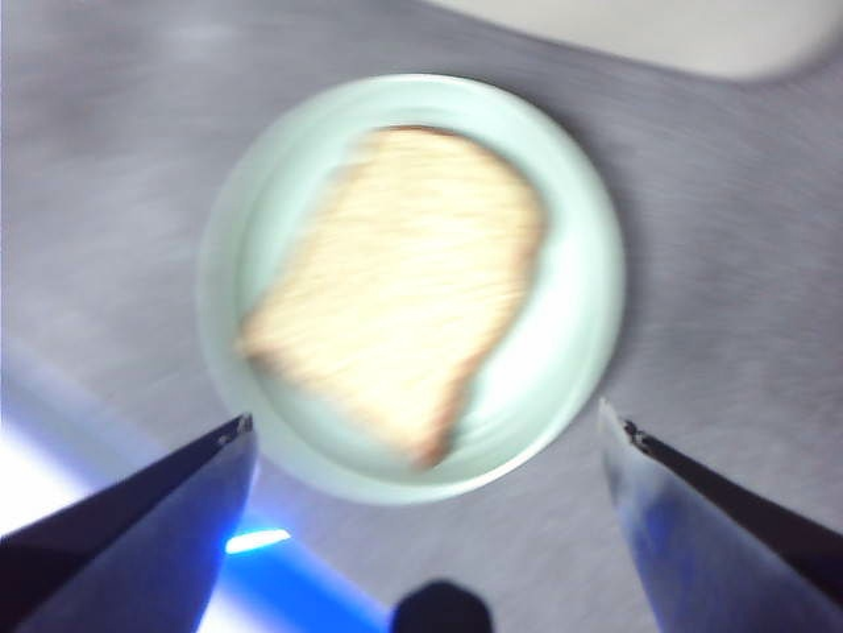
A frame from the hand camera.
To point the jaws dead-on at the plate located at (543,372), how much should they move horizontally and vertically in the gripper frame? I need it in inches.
It's 2.0 inches right and 2.0 inches down in the gripper's frame.
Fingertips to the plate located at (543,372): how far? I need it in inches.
Around 5.8 inches to the plate located at (543,372).
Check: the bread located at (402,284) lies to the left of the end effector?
Yes
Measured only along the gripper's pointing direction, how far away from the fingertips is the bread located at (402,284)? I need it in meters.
Something like 0.150 meters.
